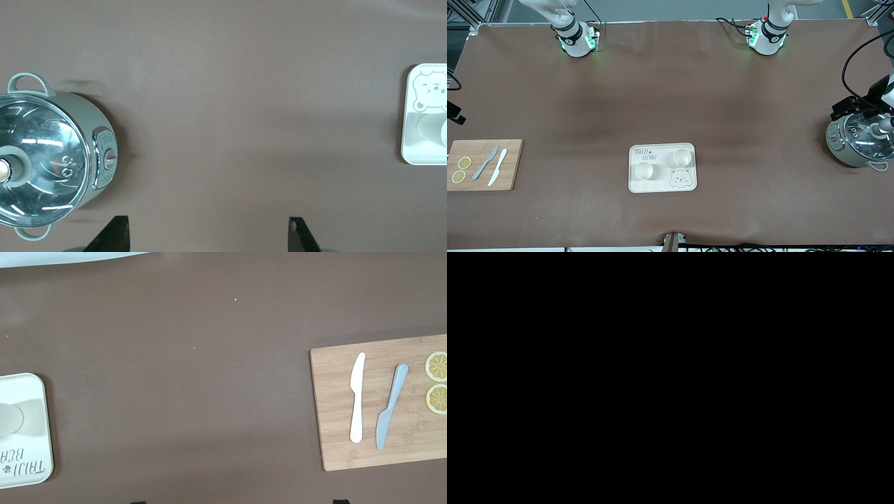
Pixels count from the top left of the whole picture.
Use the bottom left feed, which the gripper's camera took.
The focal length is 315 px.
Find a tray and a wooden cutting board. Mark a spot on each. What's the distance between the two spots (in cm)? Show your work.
Tray: at (23, 464), depth ≈ 61.7 cm
Wooden cutting board: at (404, 447), depth ≈ 60.3 cm
Gap across the image ≈ 74.9 cm
Depth gap = 61.7 - 60.3 = 1.4 cm
Straight-line distance = sqrt(gap across the image^2 + depth gap^2) = sqrt(74.9^2 + 1.4^2) = 74.9 cm
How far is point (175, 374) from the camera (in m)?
0.625
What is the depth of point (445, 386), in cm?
60.7
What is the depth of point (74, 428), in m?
0.623
